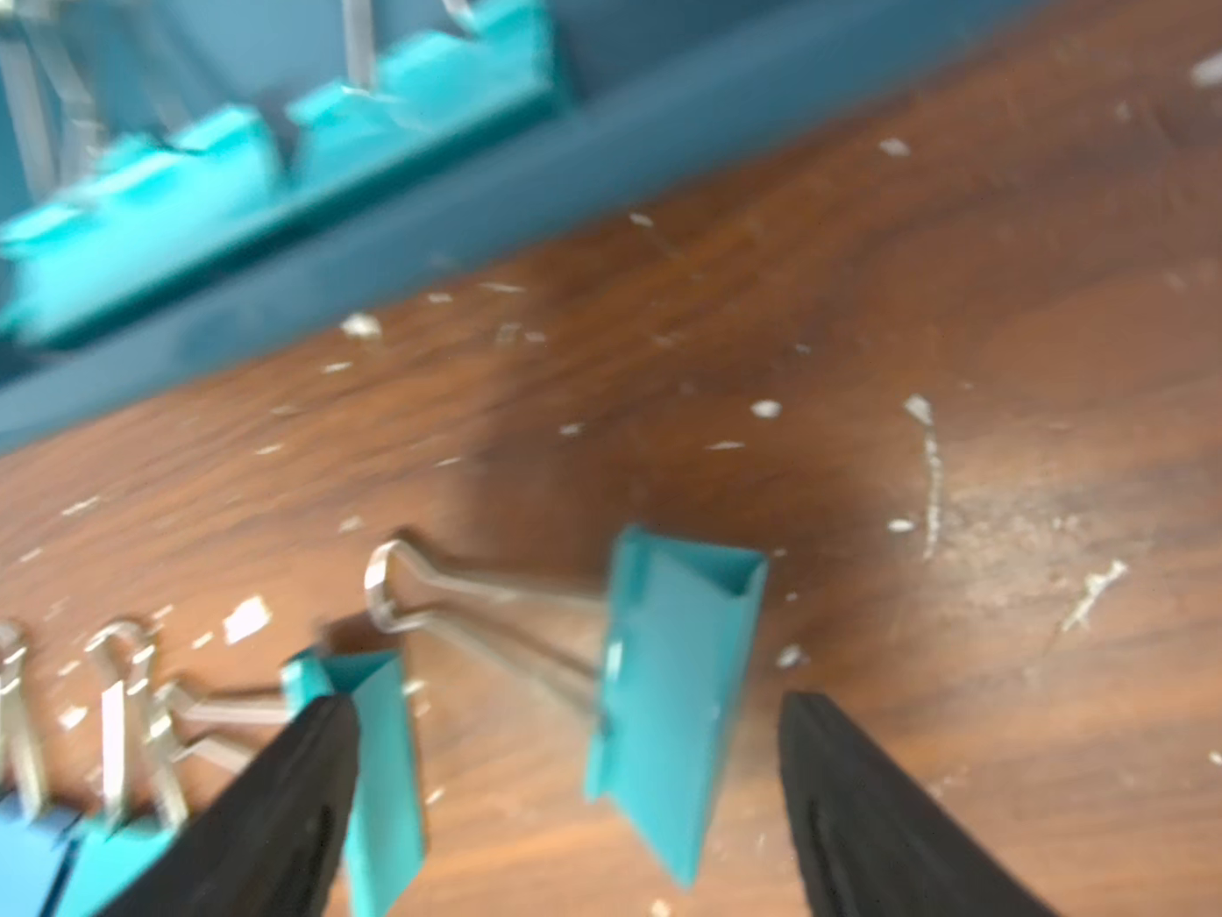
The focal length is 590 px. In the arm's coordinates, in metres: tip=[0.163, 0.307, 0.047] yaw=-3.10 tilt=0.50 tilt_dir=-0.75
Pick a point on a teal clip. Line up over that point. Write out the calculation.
Teal clip: pixel (677, 703)
Where the gripper would land: (602, 651)
Gap right in the image ≈ 0.016 m
Gap up in the image ≈ -0.002 m
Image right, in the arm's axes = (cos(yaw), sin(yaw)) = (cos(-3.10), sin(-3.10)) = (-0.999, -0.042)
Image up, in the arm's axes = (-sin(yaw), cos(yaw)) = (0.042, -0.999)
Move = gap right × image right + gap up × image up = 0.016 × (-0.999, -0.042) + (-0.002) × (0.042, -0.999) = (-0.016, 0.001) m
Goal = tip + move = (0.163, 0.307) + (-0.016, 0.001) = (0.147, 0.308) m
Distance to move = √((-0.016)² + 0.001²) = 0.016 m
Lined up before moving (within 0.02 m)? 0.016 < 0.02, so yes
